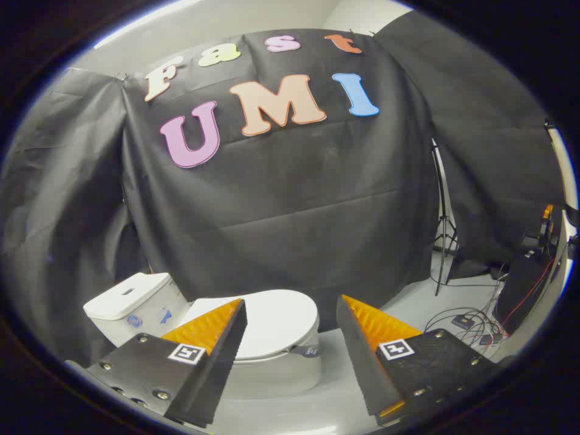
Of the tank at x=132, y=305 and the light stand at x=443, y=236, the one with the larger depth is the light stand.
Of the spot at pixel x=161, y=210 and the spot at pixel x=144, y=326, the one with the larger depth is the spot at pixel x=161, y=210.
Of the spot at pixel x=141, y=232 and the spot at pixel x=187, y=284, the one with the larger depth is the spot at pixel x=187, y=284.
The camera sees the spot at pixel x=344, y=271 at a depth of 0.845 metres.
